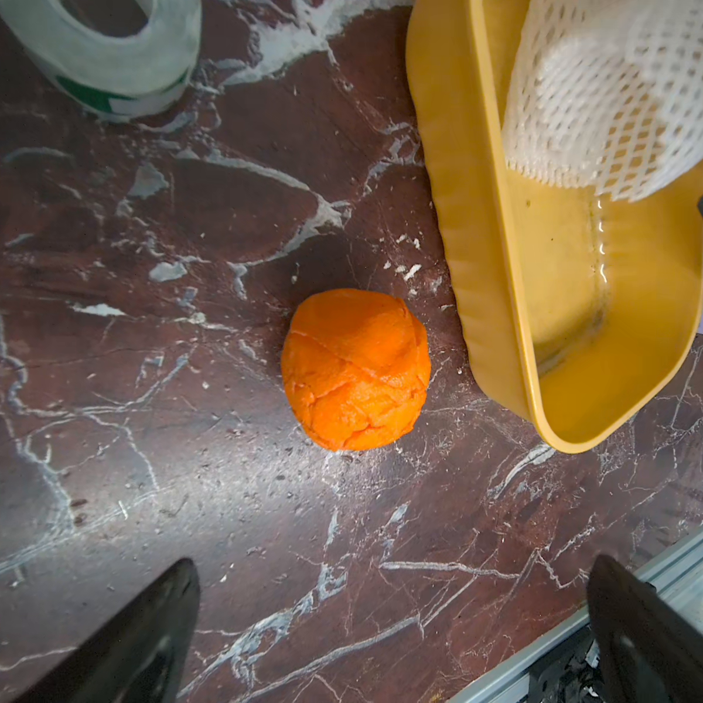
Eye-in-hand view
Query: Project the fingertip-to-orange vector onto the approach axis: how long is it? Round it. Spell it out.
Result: seven centimetres
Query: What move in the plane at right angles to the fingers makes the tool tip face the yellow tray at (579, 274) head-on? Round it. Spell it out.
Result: fourteen centimetres to the right; one centimetre up
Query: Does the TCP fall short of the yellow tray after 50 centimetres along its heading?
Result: nope
